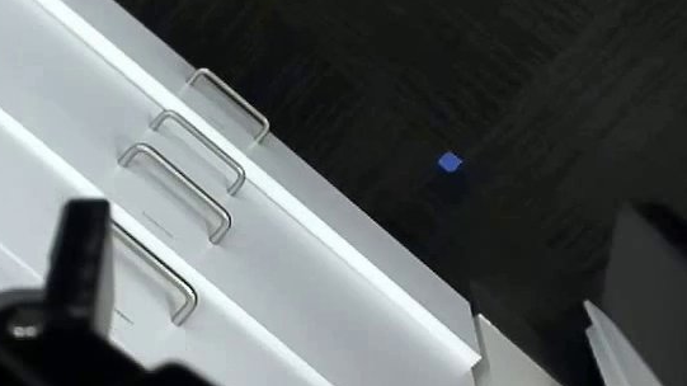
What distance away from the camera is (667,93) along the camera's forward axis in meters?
1.224

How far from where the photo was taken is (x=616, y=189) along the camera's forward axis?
1.267 meters

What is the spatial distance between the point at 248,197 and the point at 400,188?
0.362m

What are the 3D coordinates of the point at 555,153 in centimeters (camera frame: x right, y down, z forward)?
(26.5, -5.3, 125.2)

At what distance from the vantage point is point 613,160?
4.117 ft

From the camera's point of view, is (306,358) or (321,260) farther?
(321,260)

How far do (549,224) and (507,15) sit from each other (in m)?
0.281

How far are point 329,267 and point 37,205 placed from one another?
0.398 metres

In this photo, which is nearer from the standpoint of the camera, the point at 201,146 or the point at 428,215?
the point at 201,146

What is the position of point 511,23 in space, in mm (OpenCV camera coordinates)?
(204, -212, 1200)

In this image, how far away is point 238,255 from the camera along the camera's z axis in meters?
0.819

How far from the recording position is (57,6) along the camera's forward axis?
957 mm

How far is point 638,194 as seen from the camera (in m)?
1.268

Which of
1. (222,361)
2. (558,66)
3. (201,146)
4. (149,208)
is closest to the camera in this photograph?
(222,361)

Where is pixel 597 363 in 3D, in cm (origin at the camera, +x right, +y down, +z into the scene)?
(31.0, 21.2, 125.1)

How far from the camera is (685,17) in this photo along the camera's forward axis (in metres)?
1.194

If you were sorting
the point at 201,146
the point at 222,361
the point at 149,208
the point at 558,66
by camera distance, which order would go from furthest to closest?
the point at 558,66 > the point at 201,146 > the point at 149,208 > the point at 222,361

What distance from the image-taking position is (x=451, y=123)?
1.242 meters

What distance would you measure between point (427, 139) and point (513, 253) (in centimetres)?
19.4

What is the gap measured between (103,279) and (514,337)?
1237 mm

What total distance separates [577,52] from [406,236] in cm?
32.0

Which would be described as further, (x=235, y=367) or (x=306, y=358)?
(x=306, y=358)

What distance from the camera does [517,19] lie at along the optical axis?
1198 mm
